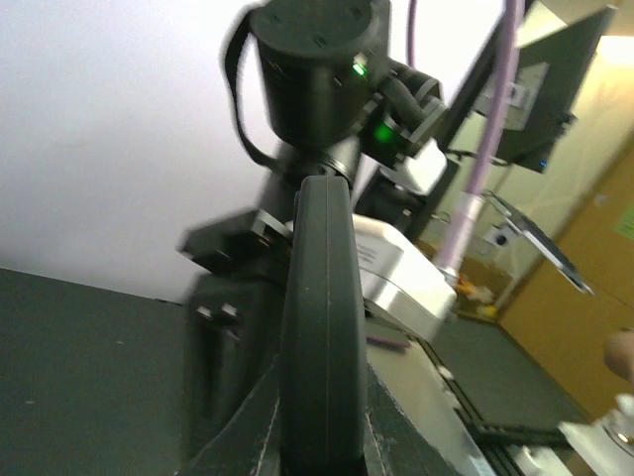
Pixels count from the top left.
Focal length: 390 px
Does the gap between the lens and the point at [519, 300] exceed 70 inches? Yes.
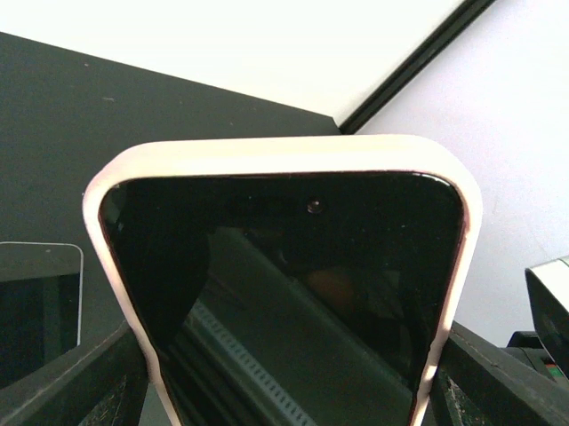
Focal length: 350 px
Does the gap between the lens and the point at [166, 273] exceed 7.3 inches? No.
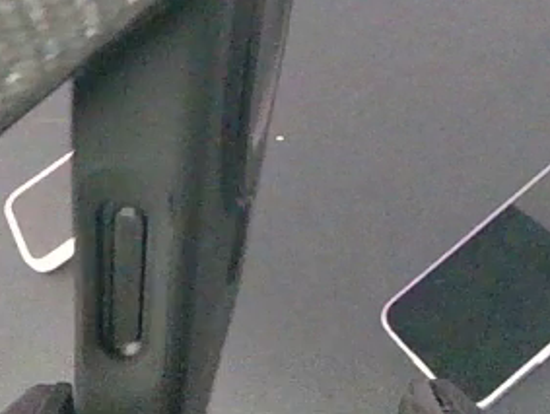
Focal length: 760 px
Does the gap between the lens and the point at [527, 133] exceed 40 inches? No.
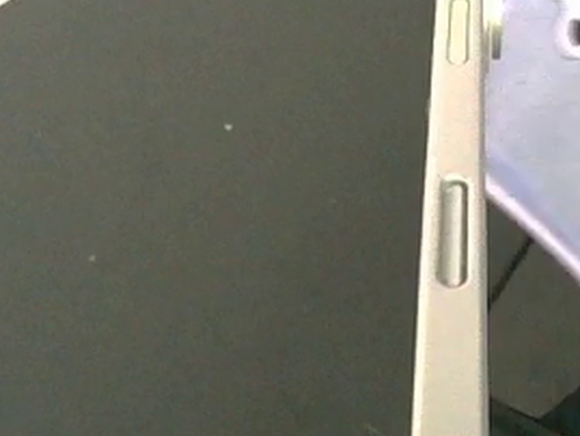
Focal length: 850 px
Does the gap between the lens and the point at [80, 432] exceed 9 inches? Yes.
